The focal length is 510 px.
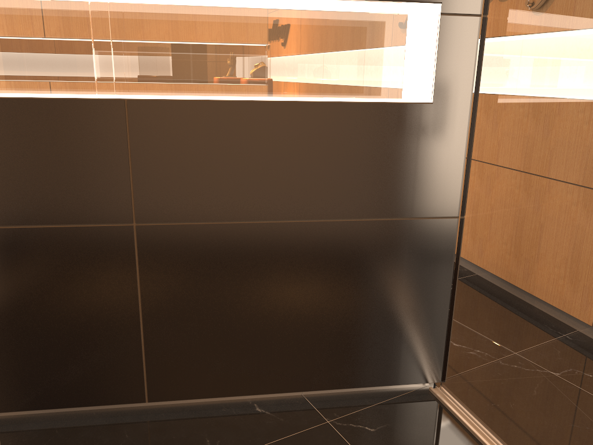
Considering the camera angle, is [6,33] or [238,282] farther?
[238,282]

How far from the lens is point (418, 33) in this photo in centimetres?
214

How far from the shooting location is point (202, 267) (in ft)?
7.49

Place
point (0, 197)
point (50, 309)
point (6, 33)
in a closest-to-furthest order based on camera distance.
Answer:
point (6, 33), point (0, 197), point (50, 309)

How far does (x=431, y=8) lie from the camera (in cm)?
212

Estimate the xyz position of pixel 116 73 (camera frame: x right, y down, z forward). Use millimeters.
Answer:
(-706, -585, 2016)

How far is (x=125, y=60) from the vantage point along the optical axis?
201 centimetres

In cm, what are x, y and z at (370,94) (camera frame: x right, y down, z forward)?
(31, -54, 218)

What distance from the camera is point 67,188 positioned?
6.91ft

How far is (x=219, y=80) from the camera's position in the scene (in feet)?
6.82

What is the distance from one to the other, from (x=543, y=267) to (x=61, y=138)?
1.94 metres

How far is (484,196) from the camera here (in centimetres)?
221

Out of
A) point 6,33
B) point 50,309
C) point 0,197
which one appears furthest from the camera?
point 50,309

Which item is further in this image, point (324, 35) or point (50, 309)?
point (50, 309)

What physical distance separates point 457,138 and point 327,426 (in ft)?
4.72

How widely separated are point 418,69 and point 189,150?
1029 mm

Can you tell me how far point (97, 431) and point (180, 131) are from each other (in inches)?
54.7

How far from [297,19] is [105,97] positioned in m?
0.83

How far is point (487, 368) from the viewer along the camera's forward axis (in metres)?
2.27

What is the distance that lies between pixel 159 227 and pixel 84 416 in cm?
100

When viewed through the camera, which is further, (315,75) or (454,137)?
(454,137)

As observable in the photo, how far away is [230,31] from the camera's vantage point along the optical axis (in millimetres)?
2035

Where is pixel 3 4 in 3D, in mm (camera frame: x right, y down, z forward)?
(-1081, -805, 1896)
